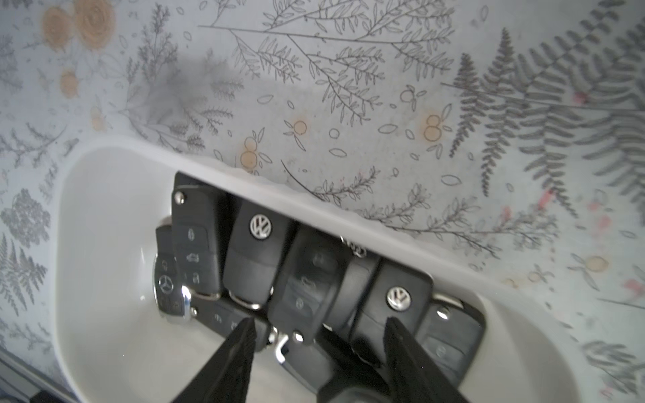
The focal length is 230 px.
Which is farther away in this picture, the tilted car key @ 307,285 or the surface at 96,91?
Looks like the surface at 96,91.
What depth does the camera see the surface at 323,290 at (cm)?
Its depth is about 11.8 cm.
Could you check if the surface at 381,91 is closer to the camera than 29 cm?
Yes
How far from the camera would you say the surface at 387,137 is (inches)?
5.3 in or so.
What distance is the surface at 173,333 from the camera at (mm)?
The surface at 173,333 sits about 195 mm away.
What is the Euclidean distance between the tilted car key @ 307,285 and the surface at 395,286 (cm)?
That's roughly 5.1 cm.
